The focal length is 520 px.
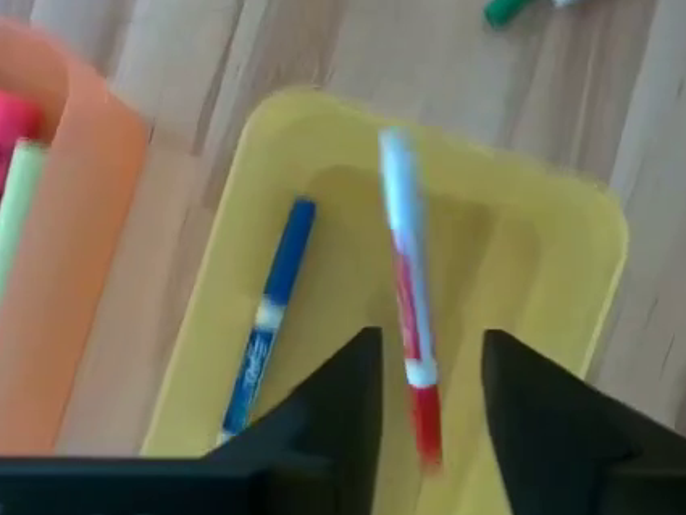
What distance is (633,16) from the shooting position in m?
0.218

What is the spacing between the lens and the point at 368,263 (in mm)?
228

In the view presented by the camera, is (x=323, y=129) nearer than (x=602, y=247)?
No

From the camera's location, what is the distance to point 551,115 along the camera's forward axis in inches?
8.71

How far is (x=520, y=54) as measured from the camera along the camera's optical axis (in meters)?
0.223

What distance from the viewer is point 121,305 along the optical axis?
0.787ft

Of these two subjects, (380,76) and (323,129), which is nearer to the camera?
(323,129)

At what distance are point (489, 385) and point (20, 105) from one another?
0.736 ft

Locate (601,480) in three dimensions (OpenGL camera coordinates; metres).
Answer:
(0.030, -0.026, -0.057)

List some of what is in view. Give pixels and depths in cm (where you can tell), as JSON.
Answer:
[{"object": "blue marker", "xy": [273, 314], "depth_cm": 22.0}, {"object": "red cap", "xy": [426, 418]}, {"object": "orange bin", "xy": [92, 165], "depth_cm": 19.9}, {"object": "yellow bin", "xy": [585, 231], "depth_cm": 17.7}]

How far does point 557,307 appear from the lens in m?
0.189

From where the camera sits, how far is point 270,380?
0.762 ft

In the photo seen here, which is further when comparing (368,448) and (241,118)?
(241,118)

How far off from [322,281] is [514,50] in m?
0.131

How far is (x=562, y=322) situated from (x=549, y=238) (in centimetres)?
4.7

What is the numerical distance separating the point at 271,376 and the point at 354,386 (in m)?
0.163

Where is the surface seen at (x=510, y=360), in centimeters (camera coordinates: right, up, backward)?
(2.9, -1.8, -8.7)

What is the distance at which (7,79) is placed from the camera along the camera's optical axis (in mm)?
245
